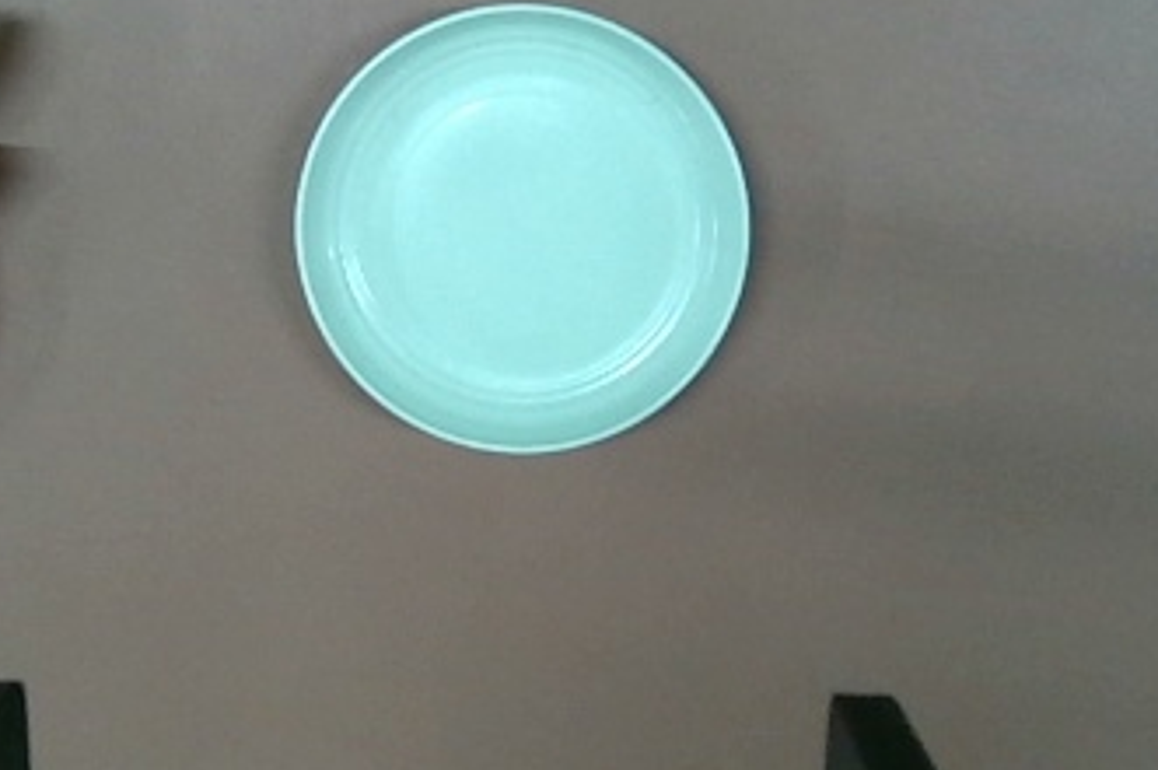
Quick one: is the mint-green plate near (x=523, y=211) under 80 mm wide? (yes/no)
no
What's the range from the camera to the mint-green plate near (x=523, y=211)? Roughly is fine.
The depth is 0.61 m.
